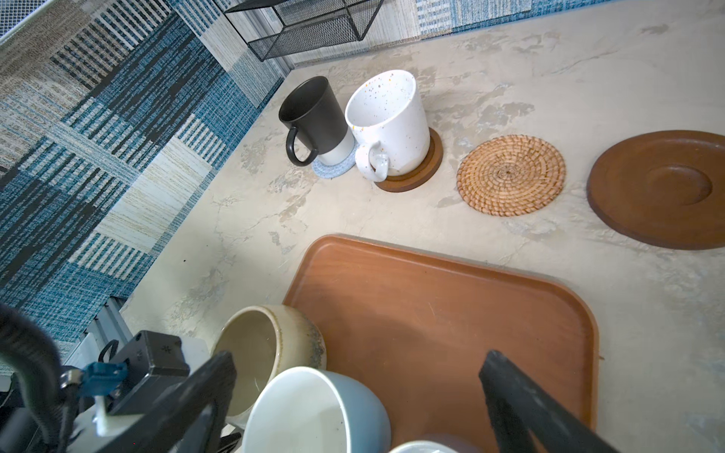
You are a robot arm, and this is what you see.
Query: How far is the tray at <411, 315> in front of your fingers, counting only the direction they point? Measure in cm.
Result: 13.4 cm.
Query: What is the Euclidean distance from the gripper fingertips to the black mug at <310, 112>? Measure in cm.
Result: 32.5 cm.
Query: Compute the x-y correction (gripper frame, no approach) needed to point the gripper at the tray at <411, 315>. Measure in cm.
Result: Right 5.8 cm, down 11.2 cm.
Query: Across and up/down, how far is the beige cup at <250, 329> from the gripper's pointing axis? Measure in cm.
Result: Left 10.6 cm, down 11.6 cm.
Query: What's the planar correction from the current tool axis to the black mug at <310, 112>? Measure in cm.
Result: Left 6.0 cm, up 5.7 cm.
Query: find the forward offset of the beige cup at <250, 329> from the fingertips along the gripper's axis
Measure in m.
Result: 0.123 m.
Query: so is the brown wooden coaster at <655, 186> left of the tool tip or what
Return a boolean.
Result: False
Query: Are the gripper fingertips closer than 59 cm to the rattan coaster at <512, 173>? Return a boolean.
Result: True
